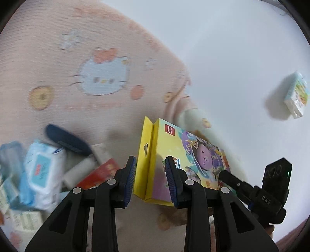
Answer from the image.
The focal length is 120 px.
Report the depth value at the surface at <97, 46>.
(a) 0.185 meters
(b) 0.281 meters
a
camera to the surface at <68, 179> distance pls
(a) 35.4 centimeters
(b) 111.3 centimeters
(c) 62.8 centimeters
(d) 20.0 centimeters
d
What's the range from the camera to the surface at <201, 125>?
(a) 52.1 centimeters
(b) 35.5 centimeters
a
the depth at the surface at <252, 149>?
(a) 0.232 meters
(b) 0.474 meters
b
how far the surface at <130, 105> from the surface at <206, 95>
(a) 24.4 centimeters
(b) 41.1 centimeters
b
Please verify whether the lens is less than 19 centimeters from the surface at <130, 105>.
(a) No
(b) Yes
a
